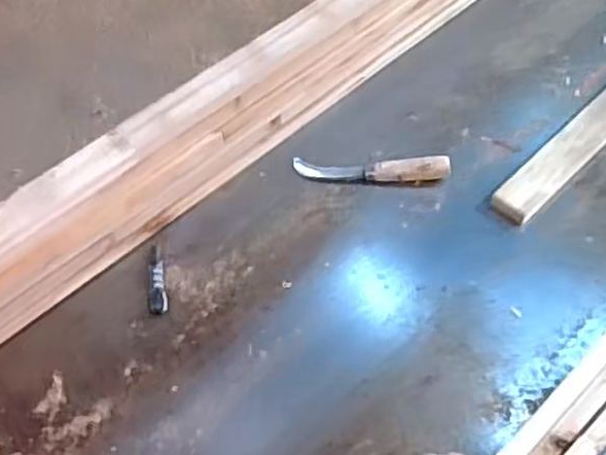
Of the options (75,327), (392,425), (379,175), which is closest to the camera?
(392,425)

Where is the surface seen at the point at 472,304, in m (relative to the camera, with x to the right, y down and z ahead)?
(0.176, 0.080, 0.738)

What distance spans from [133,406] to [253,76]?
14.56 inches

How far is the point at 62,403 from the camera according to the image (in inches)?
27.20

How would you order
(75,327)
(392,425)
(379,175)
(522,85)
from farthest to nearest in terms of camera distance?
(522,85) → (379,175) → (75,327) → (392,425)

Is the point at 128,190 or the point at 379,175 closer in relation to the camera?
the point at 128,190

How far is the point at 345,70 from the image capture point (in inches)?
34.64

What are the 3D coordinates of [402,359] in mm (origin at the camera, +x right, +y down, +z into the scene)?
(99, 132, 707)

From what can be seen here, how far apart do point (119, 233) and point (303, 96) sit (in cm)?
27.3

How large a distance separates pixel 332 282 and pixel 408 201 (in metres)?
0.14

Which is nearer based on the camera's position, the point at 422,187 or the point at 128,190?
the point at 128,190

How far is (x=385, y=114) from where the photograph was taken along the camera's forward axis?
0.90m

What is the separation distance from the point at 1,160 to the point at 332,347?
1.48 m

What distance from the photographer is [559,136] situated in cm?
84.3

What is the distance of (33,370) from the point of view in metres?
0.71

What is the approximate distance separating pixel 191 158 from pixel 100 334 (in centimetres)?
21.3

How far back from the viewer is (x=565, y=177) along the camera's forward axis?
31.94 inches

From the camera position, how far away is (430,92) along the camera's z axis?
92.2cm

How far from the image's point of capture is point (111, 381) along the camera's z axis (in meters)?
0.71

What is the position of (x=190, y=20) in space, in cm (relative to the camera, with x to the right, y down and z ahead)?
(-35.4, -65.4, 222.2)

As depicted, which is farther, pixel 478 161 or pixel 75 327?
pixel 478 161

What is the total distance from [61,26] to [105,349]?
173.0cm

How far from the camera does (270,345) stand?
720mm
